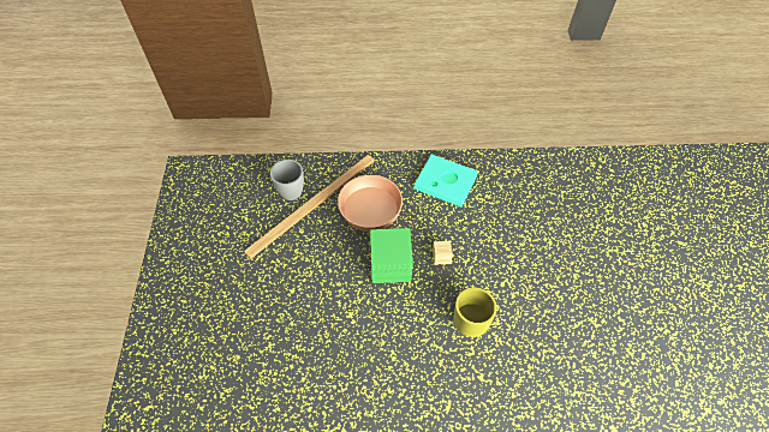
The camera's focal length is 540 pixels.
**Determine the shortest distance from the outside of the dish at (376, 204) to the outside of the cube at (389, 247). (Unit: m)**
0.021 m

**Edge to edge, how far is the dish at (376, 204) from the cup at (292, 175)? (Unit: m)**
0.059 m

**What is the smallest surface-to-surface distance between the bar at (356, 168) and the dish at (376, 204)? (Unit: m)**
0.022 m

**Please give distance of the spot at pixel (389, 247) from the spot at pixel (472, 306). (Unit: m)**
0.140 m

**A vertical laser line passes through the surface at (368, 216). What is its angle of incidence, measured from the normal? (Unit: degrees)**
0 degrees

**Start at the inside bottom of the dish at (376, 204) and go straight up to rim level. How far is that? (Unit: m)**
0.021 m

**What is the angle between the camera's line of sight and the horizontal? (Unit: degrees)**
56 degrees

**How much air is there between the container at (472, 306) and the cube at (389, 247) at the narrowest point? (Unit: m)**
0.073 m

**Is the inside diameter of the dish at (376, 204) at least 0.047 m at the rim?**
yes

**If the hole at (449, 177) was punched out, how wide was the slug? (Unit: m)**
0.026 m

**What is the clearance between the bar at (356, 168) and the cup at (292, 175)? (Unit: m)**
0.017 m

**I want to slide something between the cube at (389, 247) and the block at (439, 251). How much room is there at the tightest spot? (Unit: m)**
0.035 m

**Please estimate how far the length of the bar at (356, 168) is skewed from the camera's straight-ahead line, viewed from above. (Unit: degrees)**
44 degrees

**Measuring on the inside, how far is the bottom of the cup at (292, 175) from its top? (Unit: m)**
0.044 m

